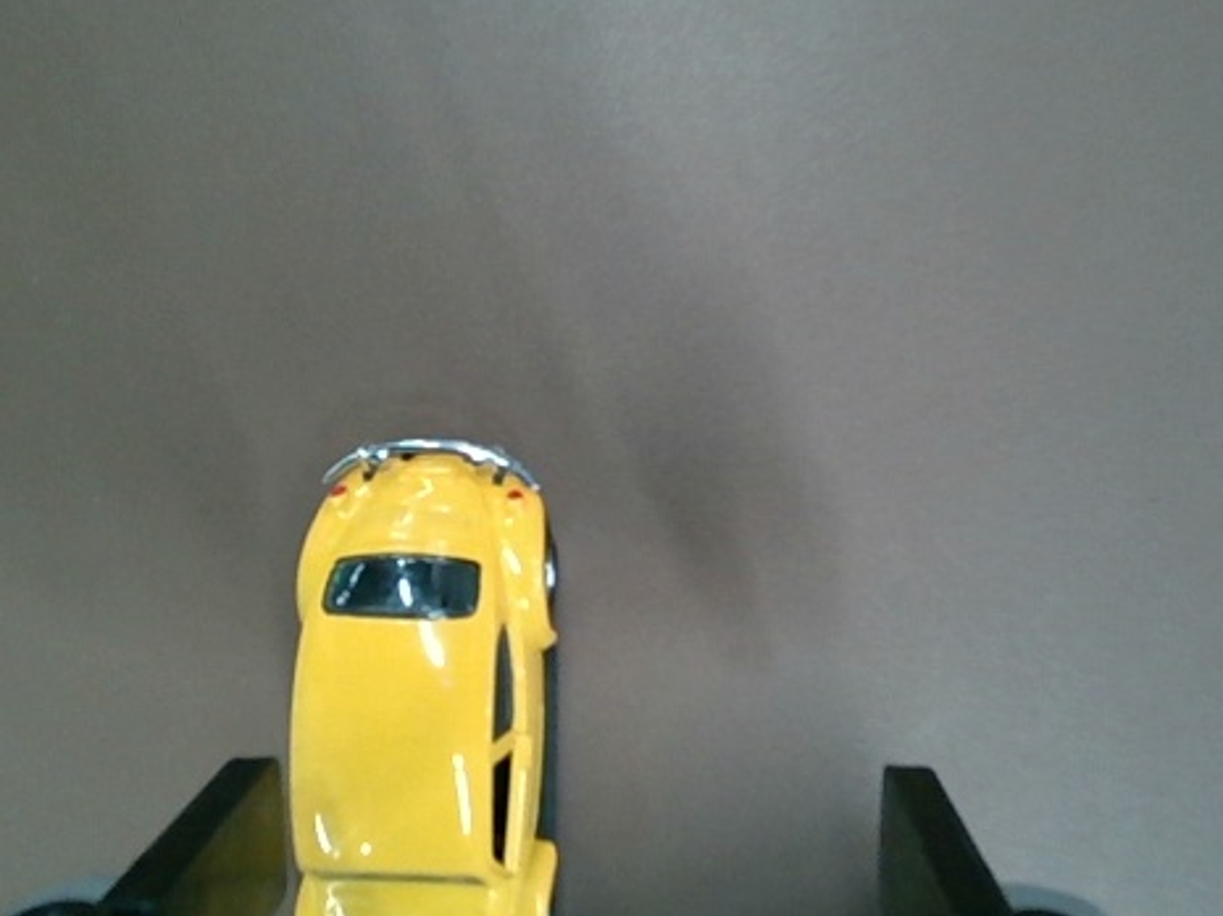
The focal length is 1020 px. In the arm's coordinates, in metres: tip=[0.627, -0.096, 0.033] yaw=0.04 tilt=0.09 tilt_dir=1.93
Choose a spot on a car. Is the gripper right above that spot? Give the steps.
Car: at (427, 577)
Going straight down, the gripper lands at: (609, 710)
Offset right in the picture ≈ -0.027 m
Offset up in the picture ≈ 0.034 m
Picture right, in the arm's axes = (cos(yaw), sin(yaw)) = (cos(0.04), sin(0.04)) = (0.999, 0.040)
Picture up, in the arm's axes = (-sin(yaw), cos(yaw)) = (-0.040, 0.999)
Move = offset right · picture right + offset up · picture up = -0.027 · (0.999, 0.040) + 0.034 · (-0.040, 0.999) = (-0.028, 0.033) m
New position = tip + move = (0.627, -0.096) + (-0.028, 0.033) = (0.599, -0.063) m
Length of the move = √((-0.028)² + 0.033²) = 0.043 m
Lined up (within 0.02 m)? 0.043 ≥ 0.02, so no
